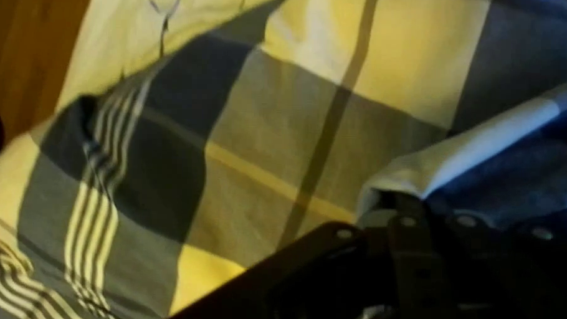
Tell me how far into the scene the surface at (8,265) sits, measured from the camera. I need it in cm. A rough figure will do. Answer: It's 45 cm away.
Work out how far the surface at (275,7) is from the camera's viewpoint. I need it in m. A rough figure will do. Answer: 0.34 m.
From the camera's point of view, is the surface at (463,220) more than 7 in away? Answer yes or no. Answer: no
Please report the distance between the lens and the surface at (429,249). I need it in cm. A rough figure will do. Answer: That's 11 cm.
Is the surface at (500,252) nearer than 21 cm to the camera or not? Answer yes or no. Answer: yes
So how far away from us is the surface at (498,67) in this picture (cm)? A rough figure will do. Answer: 24 cm.
